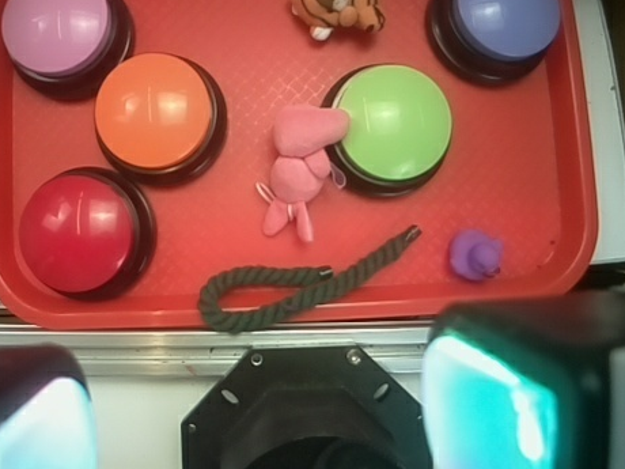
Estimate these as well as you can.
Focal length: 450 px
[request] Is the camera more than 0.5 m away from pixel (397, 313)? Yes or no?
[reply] no
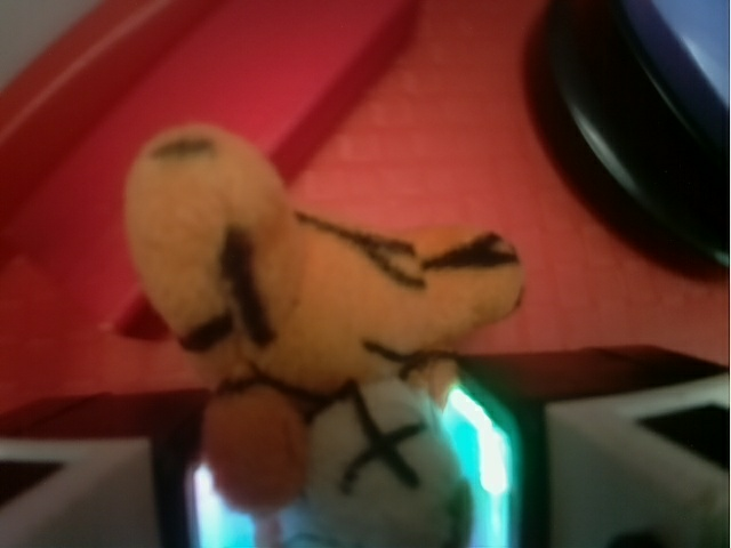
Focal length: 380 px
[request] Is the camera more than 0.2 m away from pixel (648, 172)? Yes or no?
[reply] no
